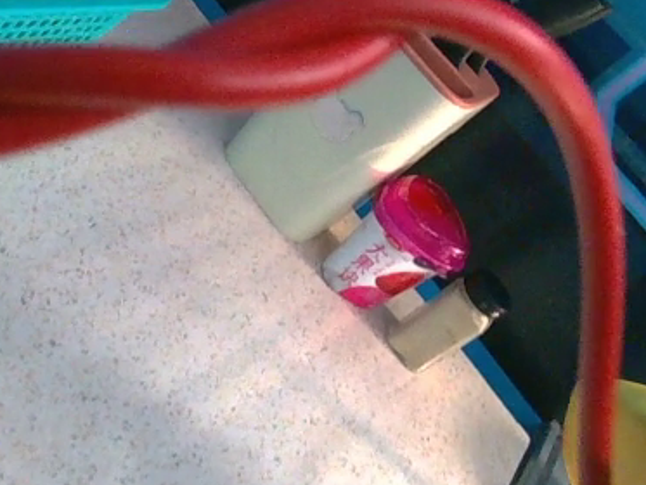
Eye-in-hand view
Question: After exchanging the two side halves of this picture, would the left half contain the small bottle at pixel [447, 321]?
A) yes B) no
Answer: A)

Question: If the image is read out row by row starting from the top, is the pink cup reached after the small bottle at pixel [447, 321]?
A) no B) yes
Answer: A)

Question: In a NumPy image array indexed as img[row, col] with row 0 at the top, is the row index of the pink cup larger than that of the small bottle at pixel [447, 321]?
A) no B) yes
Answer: A)

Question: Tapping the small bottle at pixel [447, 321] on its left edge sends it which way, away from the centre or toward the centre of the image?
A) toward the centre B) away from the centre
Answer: B)

